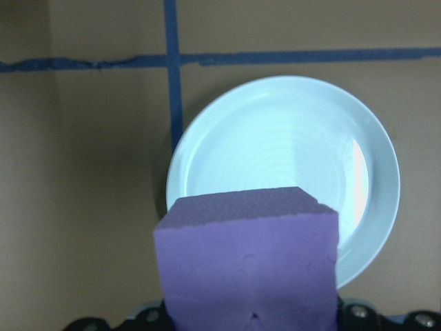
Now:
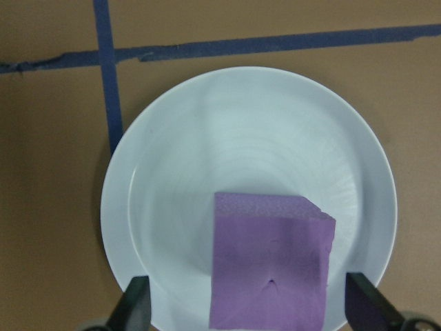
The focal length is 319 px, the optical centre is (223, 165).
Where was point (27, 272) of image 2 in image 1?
[69, 225]
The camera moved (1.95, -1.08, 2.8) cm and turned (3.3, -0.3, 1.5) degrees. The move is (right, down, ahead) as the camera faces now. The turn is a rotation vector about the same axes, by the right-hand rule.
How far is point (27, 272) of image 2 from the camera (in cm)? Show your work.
Same point in image 1: (69, 225)
Lens distortion: small
Without the rotation = (69, 225) rotated by (-3.3, 0.3, -1.5) degrees = (71, 248)
Parallax in x = 71 - 27 = 44 px
Pixels from centre = 71 - 223 = -152 px
Depth = (focal length * move right - pixels from centre * move ahead) / parallax = (319 * 1.95 - (-152) * 2.8) / 44 = (622.05 - (-425.6)) / 44 = 1047.65 / 44 = 23.8 cm
